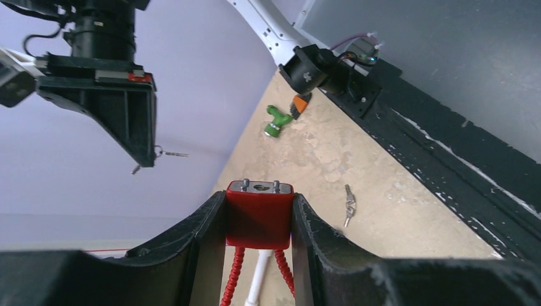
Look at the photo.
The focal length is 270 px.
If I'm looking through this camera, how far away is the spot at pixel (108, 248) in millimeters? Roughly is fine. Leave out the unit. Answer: 860
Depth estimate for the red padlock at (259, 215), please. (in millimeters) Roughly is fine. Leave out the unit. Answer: 133
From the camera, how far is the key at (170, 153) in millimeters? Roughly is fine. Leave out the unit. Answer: 875
